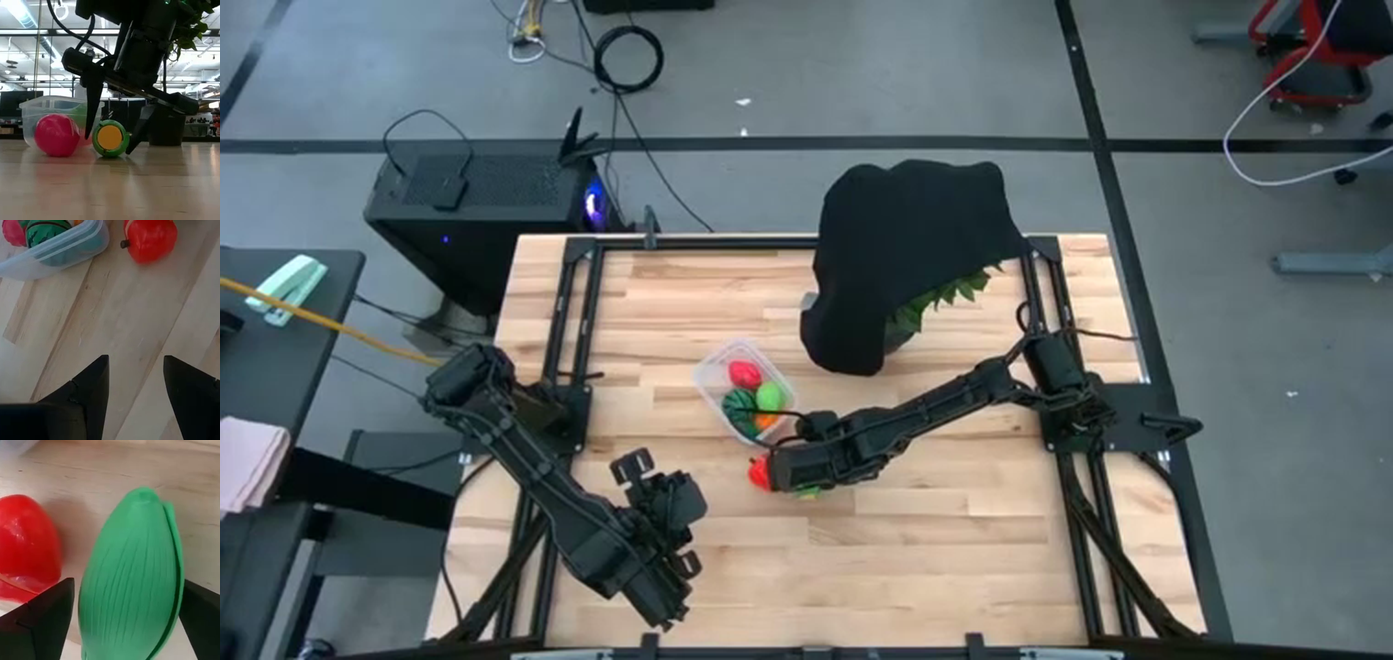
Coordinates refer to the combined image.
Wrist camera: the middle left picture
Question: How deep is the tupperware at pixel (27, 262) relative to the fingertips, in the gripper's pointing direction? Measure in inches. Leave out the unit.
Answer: 5.6

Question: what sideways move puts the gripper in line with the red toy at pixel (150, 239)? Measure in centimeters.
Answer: 2.3 to the right

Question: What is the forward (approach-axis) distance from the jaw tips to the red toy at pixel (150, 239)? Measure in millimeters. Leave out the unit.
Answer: 142

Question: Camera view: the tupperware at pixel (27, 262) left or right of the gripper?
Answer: left

